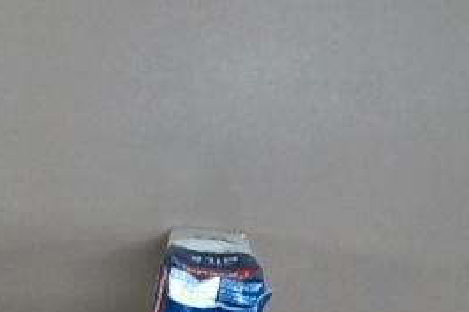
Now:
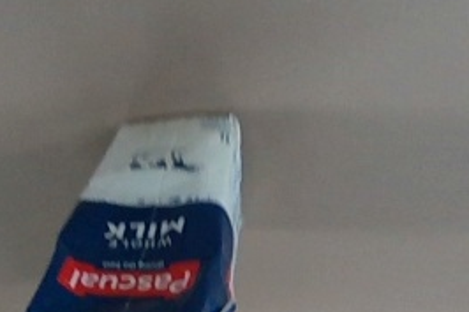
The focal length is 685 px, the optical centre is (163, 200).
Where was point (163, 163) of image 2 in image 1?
[214, 238]
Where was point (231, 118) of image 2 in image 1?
[243, 235]
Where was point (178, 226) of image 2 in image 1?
[234, 259]
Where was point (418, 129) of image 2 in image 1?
[353, 260]
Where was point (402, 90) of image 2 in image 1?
[346, 234]
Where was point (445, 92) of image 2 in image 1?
[370, 239]
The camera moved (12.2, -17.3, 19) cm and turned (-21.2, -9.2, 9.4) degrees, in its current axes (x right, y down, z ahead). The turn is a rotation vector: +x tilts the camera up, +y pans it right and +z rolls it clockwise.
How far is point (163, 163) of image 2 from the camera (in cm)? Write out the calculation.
Match in image 1: (214, 238)
Lens distortion: small
Without the rotation = (214, 238) rotated by (21.2, 9.2, -9.4) degrees = (317, -44)
Parallax in y = -44 - 163 = -207 px
Pixels from centre = -44 - 200 = -244 px
Depth = (focal length × move down - pixels from centre × move ahead) / parallax = (685 × (-17.3) - (-244) × 19) / (-207) = (-11850.5 - (-4636)) / (-207) = -7214.5 / (-207) = 34.9 cm
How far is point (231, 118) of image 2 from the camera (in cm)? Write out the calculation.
Match in image 1: (243, 235)
Lens distortion: small
Without the rotation = (243, 235) rotated by (21.2, 9.2, -9.4) degrees = (349, -54)
Parallax in y = -54 - 118 = -172 px
Pixels from centre = -54 - 200 = -254 px
Depth = (focal length × move down - pixels from centre × move ahead) / parallax = (685 × (-17.3) - (-254) × 19) / (-172) = (-11850.5 - (-4826)) / (-172) = -7024.5 / (-172) = 40.8 cm
